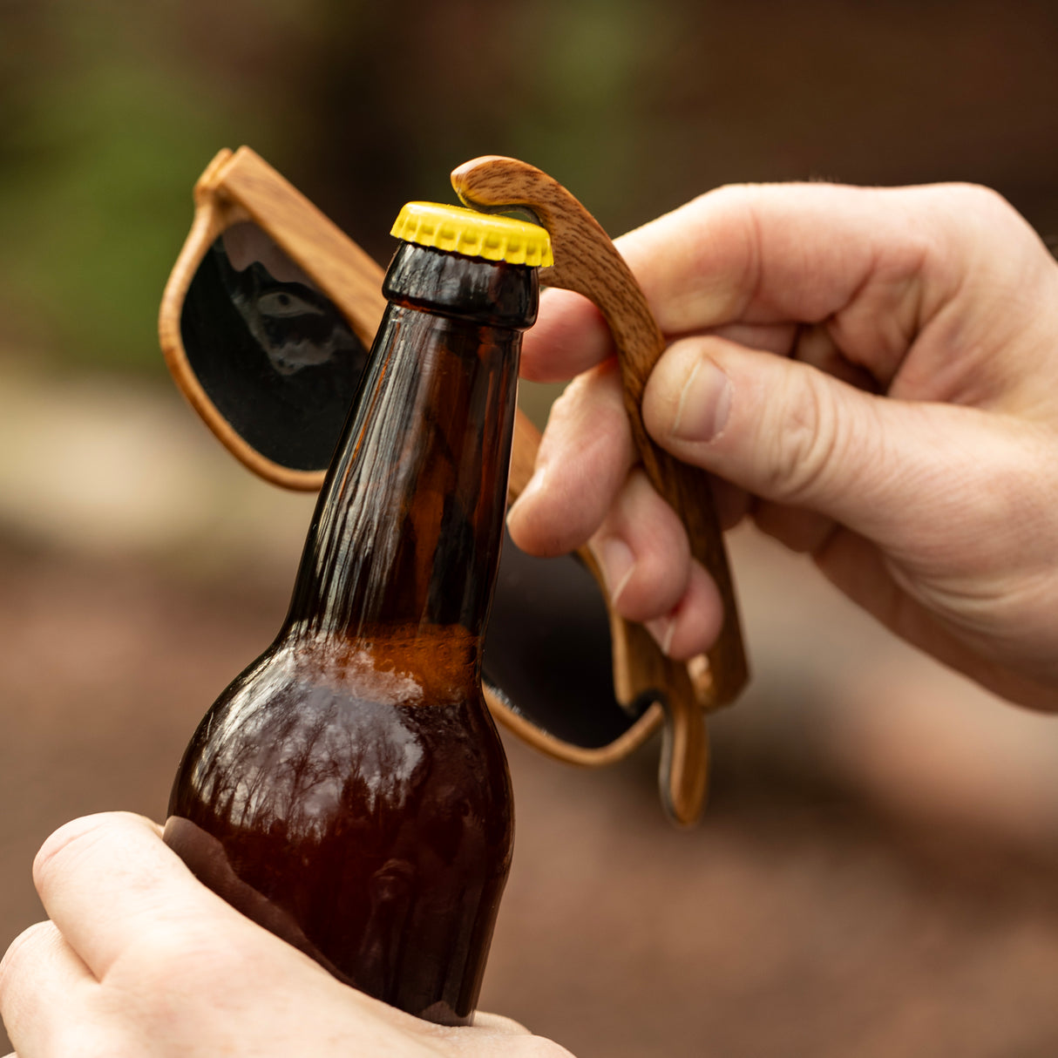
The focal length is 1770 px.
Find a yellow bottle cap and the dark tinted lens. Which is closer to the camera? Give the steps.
Yellow bottle cap: at (474, 233), depth ≈ 31.5 cm
Dark tinted lens: at (271, 350), depth ≈ 43.0 cm
Compare the depths: 31.5 < 43.0
Closer to the camera: yellow bottle cap
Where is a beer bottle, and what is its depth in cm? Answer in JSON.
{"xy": [387, 654], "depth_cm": 32.7}
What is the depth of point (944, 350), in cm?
43.6
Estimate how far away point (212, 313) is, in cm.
42.0
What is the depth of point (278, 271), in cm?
43.0
